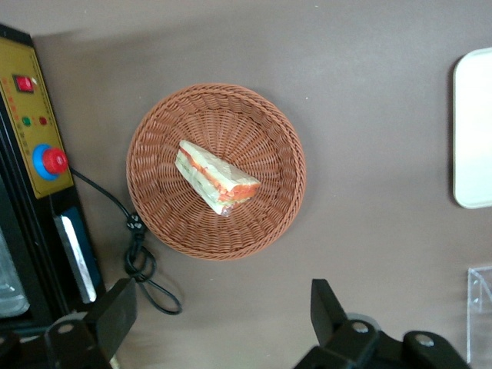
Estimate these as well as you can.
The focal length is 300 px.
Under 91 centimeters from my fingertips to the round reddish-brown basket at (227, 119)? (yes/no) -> yes
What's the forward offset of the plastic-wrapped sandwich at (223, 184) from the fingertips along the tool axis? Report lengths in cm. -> roughly 26.3 centimeters
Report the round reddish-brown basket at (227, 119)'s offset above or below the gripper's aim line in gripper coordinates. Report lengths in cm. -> up 11.0 centimeters
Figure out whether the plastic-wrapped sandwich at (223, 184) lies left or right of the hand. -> left
